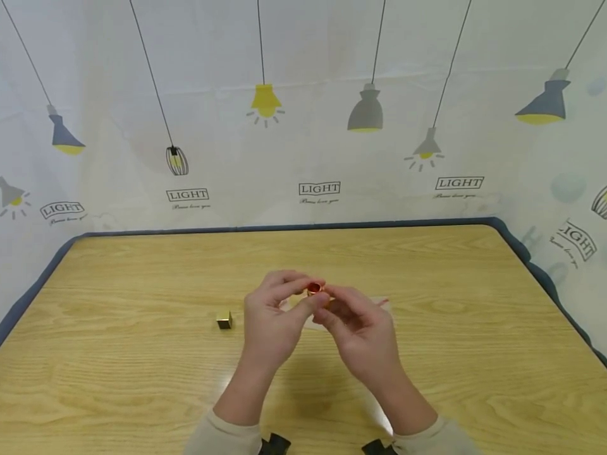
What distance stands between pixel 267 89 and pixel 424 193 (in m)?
0.41

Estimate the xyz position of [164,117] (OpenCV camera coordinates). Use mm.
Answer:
(-261, -230, 567)

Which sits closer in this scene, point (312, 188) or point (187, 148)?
point (187, 148)

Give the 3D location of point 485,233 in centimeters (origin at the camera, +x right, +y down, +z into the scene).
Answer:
(39.9, 1.4, 76.2)

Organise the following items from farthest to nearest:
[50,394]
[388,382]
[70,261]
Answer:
[70,261], [50,394], [388,382]

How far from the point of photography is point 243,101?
0.56m

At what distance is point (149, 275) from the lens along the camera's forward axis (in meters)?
0.65

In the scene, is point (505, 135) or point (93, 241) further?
point (93, 241)

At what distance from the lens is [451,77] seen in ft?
1.88

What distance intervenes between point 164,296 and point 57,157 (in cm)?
37.6

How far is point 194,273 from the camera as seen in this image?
2.142 ft

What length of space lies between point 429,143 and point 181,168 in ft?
1.64

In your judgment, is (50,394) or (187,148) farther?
(187,148)

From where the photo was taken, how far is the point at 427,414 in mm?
349

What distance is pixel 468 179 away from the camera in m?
0.72

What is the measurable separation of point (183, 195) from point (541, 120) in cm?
70.5

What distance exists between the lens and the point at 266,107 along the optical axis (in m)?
0.57

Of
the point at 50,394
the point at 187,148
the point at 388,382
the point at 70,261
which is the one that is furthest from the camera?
the point at 70,261

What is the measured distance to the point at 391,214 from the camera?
76.2 cm

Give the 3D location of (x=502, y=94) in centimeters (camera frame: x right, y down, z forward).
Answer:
(33.8, -25.5, 59.3)

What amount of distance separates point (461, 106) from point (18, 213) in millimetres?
866

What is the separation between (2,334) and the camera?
20.57 inches

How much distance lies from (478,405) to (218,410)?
1.215 feet
